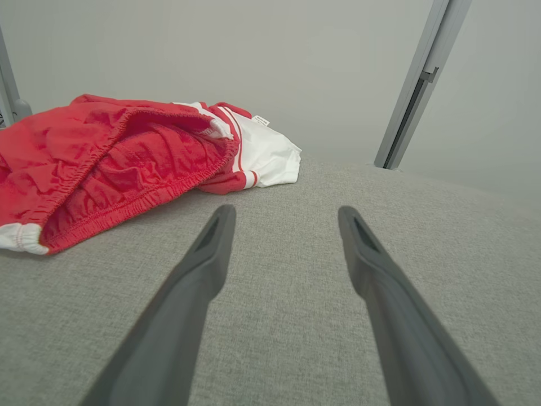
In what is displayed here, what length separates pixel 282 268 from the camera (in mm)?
231

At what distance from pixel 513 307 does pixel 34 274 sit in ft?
1.25

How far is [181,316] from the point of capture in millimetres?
68

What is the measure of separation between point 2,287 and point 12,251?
0.118 ft

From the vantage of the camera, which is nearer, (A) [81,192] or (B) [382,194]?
(A) [81,192]

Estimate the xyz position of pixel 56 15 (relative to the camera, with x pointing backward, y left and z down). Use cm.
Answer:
(-66.3, 50.9, -44.5)

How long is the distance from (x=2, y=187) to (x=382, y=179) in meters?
0.42

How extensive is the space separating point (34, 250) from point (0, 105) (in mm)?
907

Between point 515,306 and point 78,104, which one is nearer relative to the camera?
point 515,306

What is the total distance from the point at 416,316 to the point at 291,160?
1.114 feet

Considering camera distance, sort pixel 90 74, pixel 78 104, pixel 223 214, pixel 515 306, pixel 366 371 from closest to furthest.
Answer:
1. pixel 223 214
2. pixel 366 371
3. pixel 515 306
4. pixel 78 104
5. pixel 90 74

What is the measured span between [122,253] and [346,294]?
0.18 meters

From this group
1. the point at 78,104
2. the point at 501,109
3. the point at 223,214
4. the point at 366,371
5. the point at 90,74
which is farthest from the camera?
the point at 90,74

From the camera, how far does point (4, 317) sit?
182 mm

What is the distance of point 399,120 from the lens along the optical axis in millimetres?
672

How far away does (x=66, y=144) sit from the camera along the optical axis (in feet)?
0.86

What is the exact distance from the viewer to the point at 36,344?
172 mm

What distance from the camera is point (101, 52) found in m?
0.70

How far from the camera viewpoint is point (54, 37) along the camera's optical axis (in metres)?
0.69

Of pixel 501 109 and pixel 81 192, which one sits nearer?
pixel 81 192

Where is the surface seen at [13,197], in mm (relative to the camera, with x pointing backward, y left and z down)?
(-242, 213, -5)

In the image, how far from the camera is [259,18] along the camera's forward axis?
23.42 inches

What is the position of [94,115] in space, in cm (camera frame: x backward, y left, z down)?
(-28.9, 17.6, -8.9)
